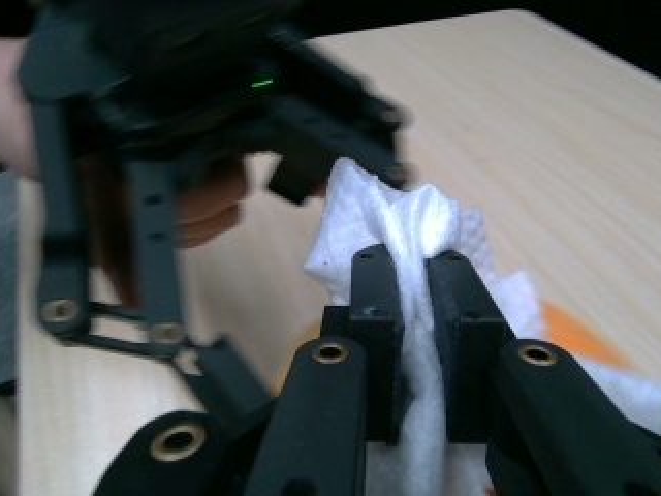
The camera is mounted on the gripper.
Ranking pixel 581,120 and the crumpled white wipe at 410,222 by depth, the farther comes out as pixel 581,120.
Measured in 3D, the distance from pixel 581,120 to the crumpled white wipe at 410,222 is 370 mm.
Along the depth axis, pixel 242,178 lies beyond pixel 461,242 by 54 mm.
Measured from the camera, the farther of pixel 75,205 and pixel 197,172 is pixel 197,172.
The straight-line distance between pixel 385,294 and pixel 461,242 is 47 mm.
